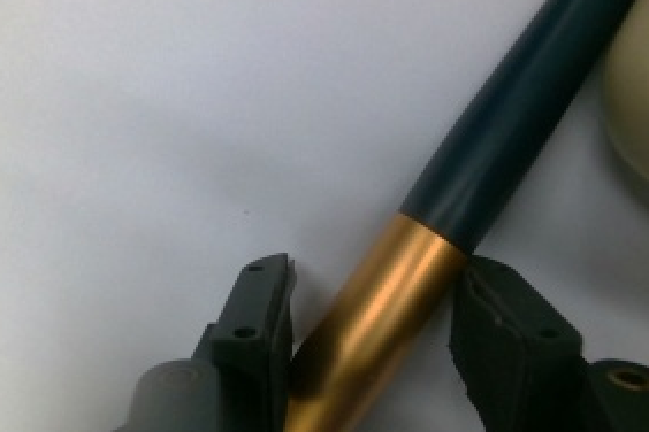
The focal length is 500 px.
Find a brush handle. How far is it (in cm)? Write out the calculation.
Position in the image: (489, 148)
Edges: (487, 79), (556, 125)
Apparent span = sqrt((556 - 487)^2 + (125 - 79)^2) = 83 px
True span ≈ 1.5 cm
Distance from the camera = focal length * true span / apparent span = 500 * 1.5 / 83 = 9.0 cm
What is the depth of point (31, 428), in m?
0.12
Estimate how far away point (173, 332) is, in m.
0.11
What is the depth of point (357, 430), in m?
0.11
